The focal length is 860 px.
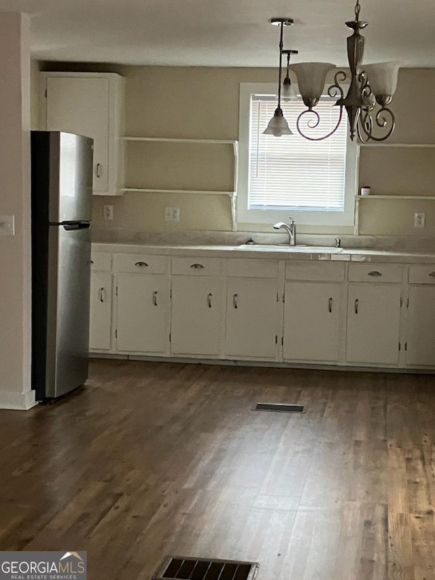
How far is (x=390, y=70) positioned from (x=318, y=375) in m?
3.35

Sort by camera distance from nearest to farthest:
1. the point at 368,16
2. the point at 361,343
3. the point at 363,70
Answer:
the point at 363,70
the point at 368,16
the point at 361,343

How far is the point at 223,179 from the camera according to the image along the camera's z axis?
7.16m

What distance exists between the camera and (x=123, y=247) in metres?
6.79

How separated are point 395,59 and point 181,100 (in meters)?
1.81

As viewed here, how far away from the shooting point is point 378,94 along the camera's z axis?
3543 mm

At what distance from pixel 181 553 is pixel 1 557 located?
2.12 feet

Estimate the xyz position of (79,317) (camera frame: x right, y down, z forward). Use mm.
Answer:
(-898, 176, 5613)

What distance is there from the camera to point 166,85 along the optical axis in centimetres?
715

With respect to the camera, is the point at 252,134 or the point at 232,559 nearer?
the point at 232,559

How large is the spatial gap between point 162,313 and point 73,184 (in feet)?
5.57

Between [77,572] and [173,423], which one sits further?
[173,423]

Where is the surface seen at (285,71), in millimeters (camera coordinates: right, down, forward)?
(543, -1753, 6949)

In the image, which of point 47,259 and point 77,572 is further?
point 47,259

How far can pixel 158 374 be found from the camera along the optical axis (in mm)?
6406

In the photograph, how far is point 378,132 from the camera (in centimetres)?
696

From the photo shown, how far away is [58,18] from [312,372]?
10.4ft

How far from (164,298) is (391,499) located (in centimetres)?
327

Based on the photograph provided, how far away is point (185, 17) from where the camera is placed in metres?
4.92

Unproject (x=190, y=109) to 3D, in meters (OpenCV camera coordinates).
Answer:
(-0.22, -1.49, 7.15)

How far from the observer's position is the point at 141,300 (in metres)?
6.78

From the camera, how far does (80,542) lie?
3256 mm

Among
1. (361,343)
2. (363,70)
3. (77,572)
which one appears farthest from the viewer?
(361,343)
